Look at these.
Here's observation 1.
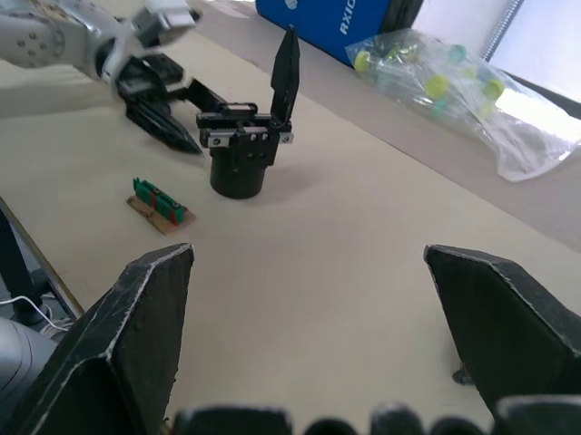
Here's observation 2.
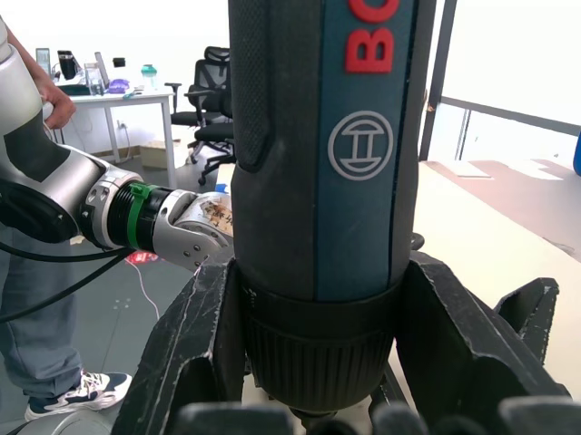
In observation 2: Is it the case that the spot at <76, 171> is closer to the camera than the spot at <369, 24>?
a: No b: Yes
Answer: a
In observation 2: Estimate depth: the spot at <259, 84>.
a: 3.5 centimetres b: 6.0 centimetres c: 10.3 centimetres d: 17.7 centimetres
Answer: b
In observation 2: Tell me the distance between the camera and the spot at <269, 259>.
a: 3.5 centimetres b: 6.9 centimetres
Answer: b
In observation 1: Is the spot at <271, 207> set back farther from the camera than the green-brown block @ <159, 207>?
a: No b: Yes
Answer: b
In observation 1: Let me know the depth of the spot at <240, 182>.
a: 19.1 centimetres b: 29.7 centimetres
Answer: b
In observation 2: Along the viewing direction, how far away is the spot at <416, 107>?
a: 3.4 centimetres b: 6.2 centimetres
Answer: b
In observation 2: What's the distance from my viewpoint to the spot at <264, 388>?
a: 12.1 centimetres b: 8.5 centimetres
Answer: b
